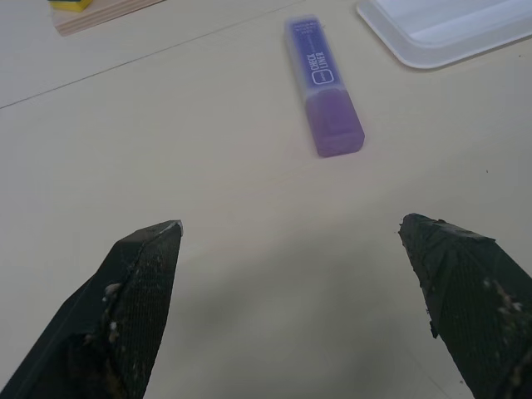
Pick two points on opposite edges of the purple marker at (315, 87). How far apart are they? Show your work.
True span ≈ 2.5 cm
Opposite edges: (300, 92), (342, 80)
Apparent span = √((342 − 300)² + (92 − 80)²) = 44 px
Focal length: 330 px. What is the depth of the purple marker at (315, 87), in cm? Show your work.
Depth = focal length × true span ÷ apparent span = 330 × 2.5 ÷ 44 = 18.8 cm
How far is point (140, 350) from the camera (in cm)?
6.9
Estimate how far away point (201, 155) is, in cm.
19.8
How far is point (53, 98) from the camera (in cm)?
24.9
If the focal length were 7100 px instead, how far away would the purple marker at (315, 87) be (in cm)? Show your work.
Depth = focal length × true span ÷ apparent span = 7100 × 2.5 ÷ 44 = 403.4 cm
